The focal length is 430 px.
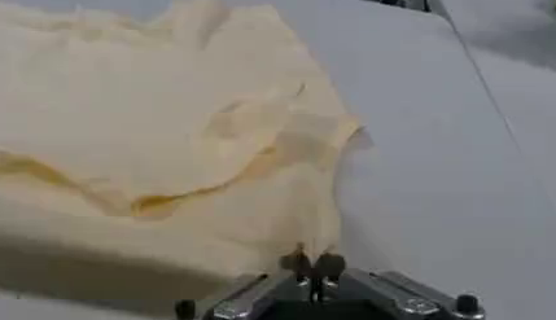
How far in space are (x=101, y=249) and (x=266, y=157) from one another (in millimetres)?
120

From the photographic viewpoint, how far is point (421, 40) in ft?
1.88

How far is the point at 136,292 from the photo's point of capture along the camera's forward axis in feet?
0.73

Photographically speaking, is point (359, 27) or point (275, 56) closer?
point (275, 56)

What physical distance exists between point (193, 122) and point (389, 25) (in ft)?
1.23

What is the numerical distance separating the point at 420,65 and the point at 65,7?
41.5cm

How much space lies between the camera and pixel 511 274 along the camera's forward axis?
273 millimetres

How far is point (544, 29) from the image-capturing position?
2.296 ft

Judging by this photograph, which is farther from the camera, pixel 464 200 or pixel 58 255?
pixel 464 200

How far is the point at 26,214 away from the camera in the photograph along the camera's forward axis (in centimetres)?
23.8

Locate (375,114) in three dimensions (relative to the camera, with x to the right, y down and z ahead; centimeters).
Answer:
(9.3, -4.3, 40.8)

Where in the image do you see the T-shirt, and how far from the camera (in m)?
(78, 122), 0.330 m

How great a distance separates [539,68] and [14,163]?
1.986ft

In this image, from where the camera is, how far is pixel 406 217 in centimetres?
30.3

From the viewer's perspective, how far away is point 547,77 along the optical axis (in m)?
0.54

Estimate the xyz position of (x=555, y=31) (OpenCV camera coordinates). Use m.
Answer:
(0.470, -0.218, 0.702)

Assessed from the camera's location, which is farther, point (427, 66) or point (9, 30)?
point (427, 66)

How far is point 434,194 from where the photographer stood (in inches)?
12.87
